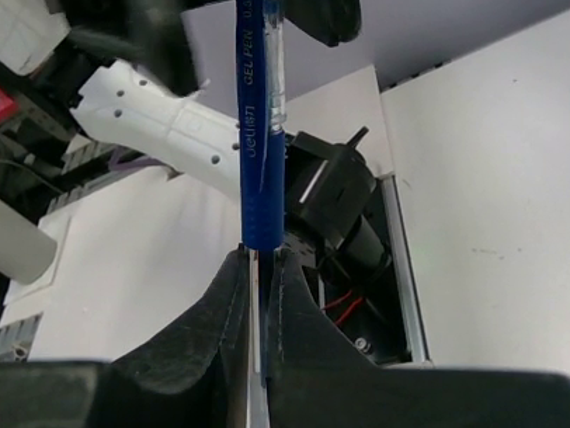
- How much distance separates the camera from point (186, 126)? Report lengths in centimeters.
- 44.7 cm.
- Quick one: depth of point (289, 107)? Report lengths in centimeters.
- 72.3 cm.
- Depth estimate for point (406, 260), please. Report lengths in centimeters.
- 49.5 cm.
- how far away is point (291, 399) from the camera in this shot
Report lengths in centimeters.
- 3.3 cm.
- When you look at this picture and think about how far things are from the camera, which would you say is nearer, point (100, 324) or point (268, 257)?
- Point (268, 257).
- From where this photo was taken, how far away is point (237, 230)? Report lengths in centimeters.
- 63.4 cm.
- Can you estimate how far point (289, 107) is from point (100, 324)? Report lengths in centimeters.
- 36.0 cm.
